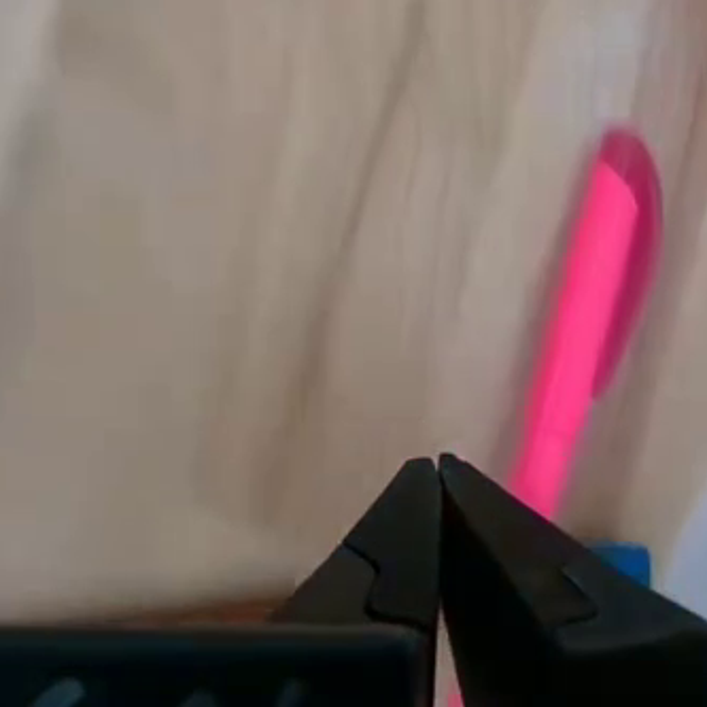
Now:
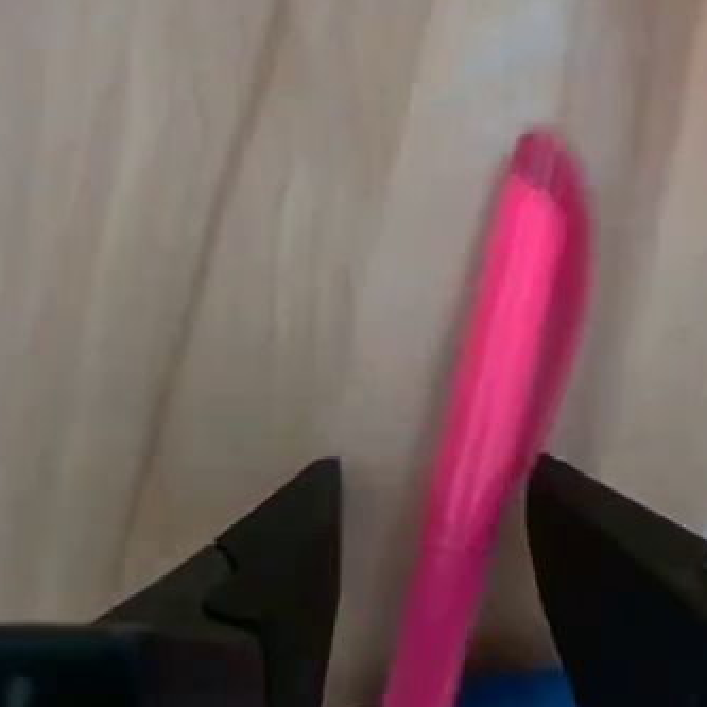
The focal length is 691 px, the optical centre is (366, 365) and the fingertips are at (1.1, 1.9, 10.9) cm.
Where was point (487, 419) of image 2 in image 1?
[573, 350]
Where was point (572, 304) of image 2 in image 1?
[642, 264]
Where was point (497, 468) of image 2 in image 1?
[582, 384]
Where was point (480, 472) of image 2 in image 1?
[568, 387]
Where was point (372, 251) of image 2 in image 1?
[483, 221]
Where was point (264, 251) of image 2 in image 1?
[399, 221]
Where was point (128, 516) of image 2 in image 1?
[290, 431]
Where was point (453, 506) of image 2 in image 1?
[548, 408]
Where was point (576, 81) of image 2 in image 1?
[650, 84]
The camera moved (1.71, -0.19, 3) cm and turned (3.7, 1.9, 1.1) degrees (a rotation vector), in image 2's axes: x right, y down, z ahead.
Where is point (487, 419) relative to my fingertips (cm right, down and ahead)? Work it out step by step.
Same point in image 1: (573, 350)
Lens distortion: small
Corrected for the turn = (573, 350) rotated by (-3.7, -1.9, -1.1) degrees = (548, 391)
Disparity in x = 548 - 487 = 61 px
Pixels from centre = 548 - 366 = 182 px
Depth = (focal length * move right - pixels from centre * move ahead) / disparity = (691 * 1.71 - 182 * 3) / 61 = (1181.61 - 546) / 61 = 635.61 / 61 = 10.4 cm
Right of the camera = (x - centre x) * depth / focal length = (487 - 366) * 10.4 / 691 = 1.8 cm
Down from the camera = (y - centre y) * depth / focal length = (419 - 365) * 10.4 / 691 = 0.8 cm
Offset = (right, down, depth) - fingertips = (1.8, 0.8, 10.4) - (1.1, 1.9, 10.9) = (0.7, -1.1, -0.5) cm
Would closing now pinch that exact spot? maybe
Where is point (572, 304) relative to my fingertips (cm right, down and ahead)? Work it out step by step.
Same point in image 1: (642, 264)
Lens distortion: small
Corrected for the turn = (642, 264) rotated by (-3.7, -1.9, -1.1) degrees = (612, 305)
Disparity in x = 612 - 572 = 40 px
Pixels from centre = 612 - 366 = 246 px
Depth = (focal length * move right - pixels from centre * move ahead) / disparity = (691 * 1.71 - 246 * 3) / 40 = (1181.61 - 738) / 40 = 443.61 / 40 = 11.1 cm
Right of the camera = (x - centre x) * depth / focal length = (572 - 366) * 11.1 / 691 = 3.3 cm
Down from the camera = (y - centre y) * depth / focal length = (304 - 365) * 11.1 / 691 = -1.0 cm
Offset = (right, down, depth) - fingertips = (3.3, -1.0, 11.1) - (1.1, 1.9, 10.9) = (2.2, -2.9, 0.2) cm
Would closing now pinch that exact spot? no
